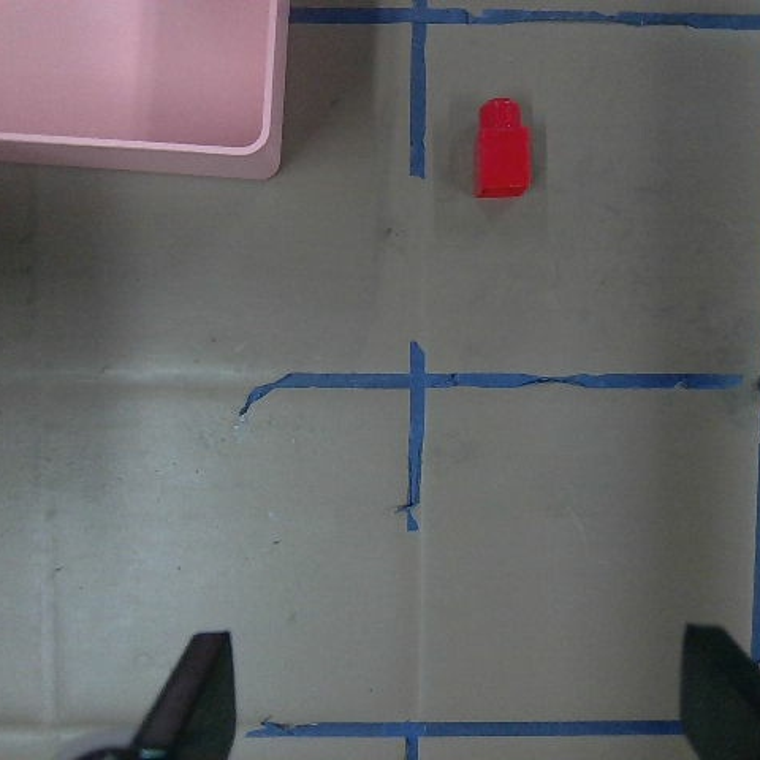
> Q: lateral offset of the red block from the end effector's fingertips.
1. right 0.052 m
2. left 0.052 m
1
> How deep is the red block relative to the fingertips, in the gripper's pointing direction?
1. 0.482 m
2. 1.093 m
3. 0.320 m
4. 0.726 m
3
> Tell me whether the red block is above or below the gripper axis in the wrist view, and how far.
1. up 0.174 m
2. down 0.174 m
1
